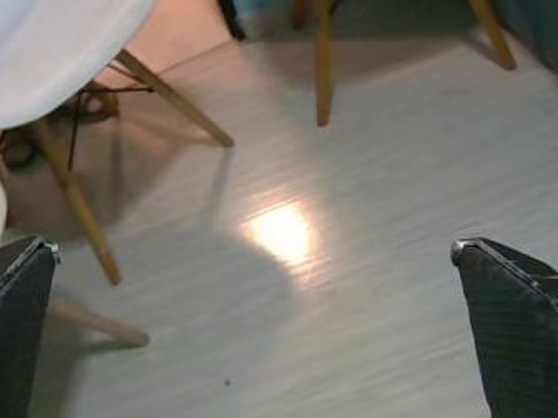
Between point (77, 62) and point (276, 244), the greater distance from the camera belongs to point (276, 244).
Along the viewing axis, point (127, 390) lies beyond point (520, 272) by 0.883 meters.
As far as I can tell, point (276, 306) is 1.004 meters from the camera.
